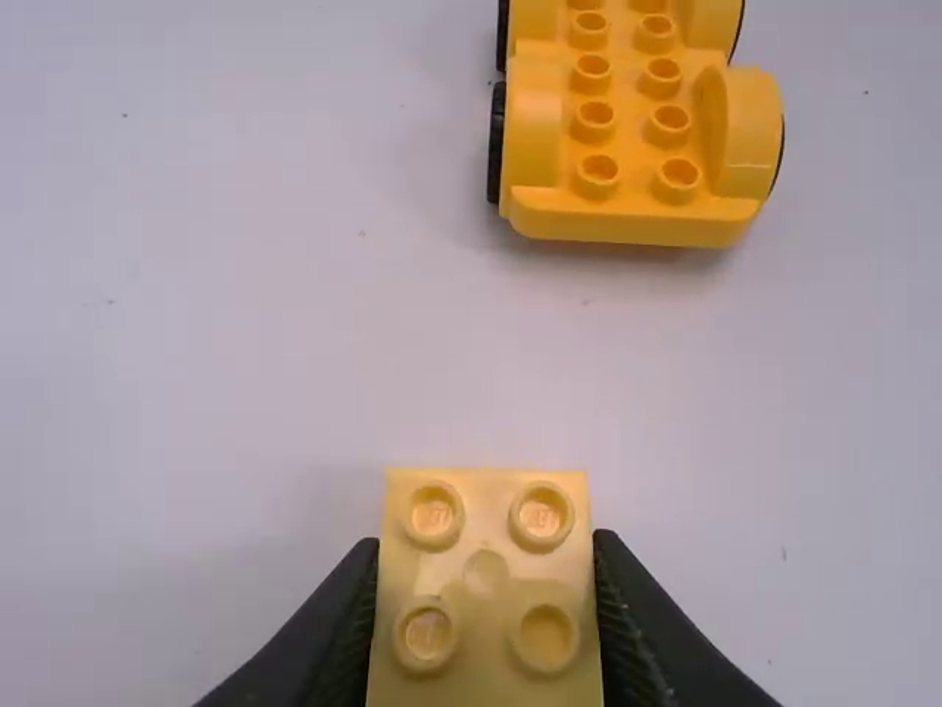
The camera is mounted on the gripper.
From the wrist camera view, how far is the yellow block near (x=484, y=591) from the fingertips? about 0.5 inches
